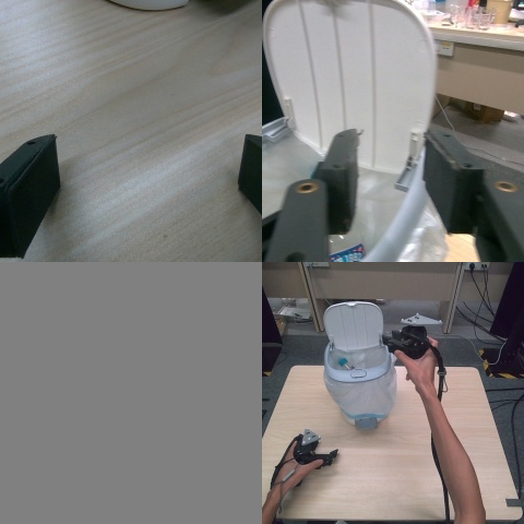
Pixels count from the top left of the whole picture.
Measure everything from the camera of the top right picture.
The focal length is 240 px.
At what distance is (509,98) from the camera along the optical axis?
1385mm

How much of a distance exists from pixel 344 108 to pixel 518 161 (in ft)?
5.18

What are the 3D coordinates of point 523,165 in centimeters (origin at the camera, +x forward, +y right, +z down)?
(152.4, 79.0, 21.0)

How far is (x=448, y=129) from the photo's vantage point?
5.994 feet

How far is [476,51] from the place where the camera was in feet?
4.40

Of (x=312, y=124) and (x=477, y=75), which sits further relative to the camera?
(x=477, y=75)

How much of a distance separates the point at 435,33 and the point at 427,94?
1.35m

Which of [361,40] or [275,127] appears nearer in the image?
[361,40]

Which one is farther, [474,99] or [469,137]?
[469,137]

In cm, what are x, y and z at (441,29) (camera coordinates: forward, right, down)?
(137.2, 27.1, -57.2)

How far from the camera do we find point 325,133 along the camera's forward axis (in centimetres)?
24.5

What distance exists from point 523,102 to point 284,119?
138.0cm

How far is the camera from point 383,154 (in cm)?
22.3

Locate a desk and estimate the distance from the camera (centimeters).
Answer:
(519, 60), 125.5 centimeters

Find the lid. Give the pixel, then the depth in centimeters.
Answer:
(357,70), 19.3 centimeters

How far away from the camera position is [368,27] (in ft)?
0.56

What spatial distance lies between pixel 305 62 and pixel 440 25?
4.523 ft

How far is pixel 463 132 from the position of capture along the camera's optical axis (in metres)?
1.79

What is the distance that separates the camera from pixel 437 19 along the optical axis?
4.836 feet
